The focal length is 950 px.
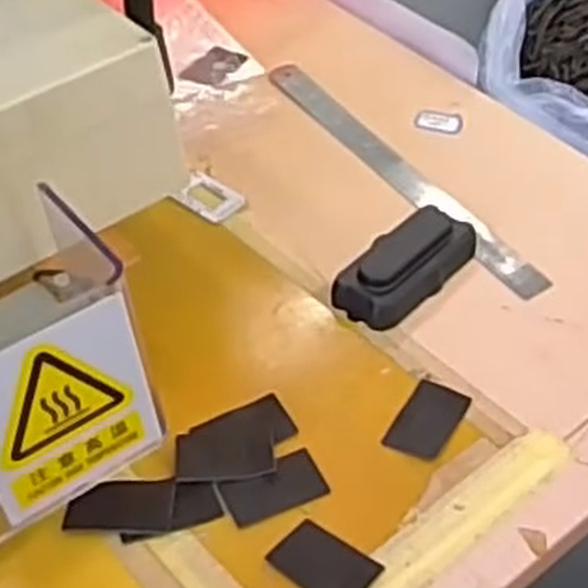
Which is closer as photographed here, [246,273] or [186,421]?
[186,421]

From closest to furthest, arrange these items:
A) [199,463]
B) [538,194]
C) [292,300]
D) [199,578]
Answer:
1. [199,578]
2. [199,463]
3. [292,300]
4. [538,194]

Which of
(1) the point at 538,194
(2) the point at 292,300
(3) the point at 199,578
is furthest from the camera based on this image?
(1) the point at 538,194

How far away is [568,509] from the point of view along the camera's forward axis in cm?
51.0

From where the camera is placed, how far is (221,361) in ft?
1.95

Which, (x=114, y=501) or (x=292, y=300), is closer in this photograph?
(x=114, y=501)

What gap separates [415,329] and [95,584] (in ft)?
0.82

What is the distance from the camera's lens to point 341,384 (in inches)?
22.85

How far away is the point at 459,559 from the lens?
49.1 centimetres

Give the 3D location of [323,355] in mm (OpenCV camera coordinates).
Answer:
(19, 39, 600)

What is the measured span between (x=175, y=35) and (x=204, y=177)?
0.19 meters

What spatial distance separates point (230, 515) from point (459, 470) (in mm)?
131

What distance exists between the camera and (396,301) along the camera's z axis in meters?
0.61

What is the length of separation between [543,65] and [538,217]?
1514mm

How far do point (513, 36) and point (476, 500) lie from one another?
182.1 centimetres

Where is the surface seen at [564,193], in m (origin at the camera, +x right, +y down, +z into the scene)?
(0.203, -0.076, 0.713)

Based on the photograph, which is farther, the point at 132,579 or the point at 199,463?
the point at 199,463

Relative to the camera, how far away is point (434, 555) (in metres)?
0.49

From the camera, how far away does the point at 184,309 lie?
624 mm

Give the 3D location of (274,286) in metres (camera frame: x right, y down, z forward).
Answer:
(-0.011, -0.004, 0.642)

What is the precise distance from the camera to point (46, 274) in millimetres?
528

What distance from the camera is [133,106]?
529 mm

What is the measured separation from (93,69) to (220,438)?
20.4 centimetres
